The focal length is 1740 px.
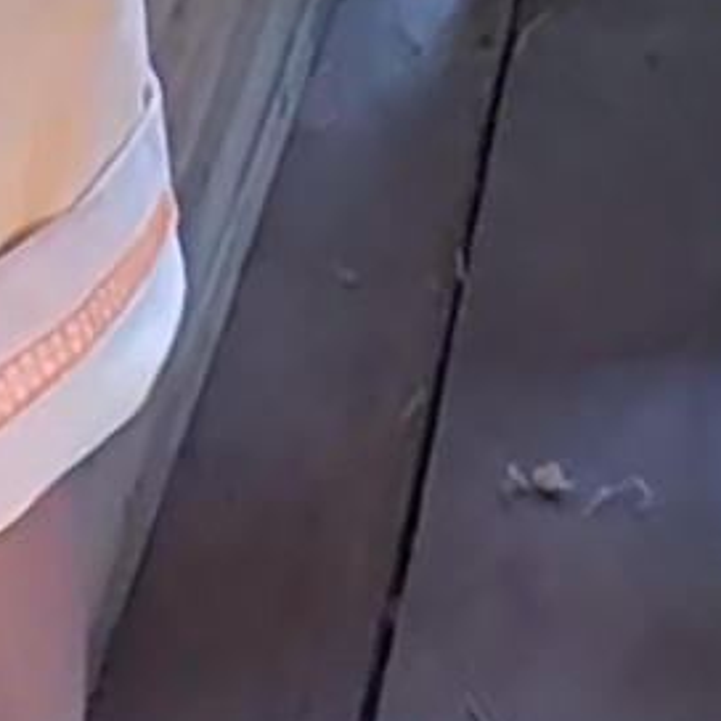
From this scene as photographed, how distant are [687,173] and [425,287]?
10.72 inches

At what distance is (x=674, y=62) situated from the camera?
1.452 m

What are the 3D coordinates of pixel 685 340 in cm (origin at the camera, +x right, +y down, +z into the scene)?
(22.4, -1.4, 120.6)

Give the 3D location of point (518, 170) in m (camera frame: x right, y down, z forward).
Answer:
(0.127, -0.153, 1.402)

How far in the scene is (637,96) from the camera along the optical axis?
1.422 metres

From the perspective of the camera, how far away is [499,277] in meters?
1.323

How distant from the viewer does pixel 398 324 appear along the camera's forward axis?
118.7 cm

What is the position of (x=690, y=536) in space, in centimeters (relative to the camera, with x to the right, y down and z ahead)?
(19.1, 10.1, 101.9)

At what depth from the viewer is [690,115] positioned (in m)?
1.393

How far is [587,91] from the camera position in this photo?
4.725 ft

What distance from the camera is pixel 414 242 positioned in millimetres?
1241

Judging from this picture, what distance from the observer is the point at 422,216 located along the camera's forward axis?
1.258 meters

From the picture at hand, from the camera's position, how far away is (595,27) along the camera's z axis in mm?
1489
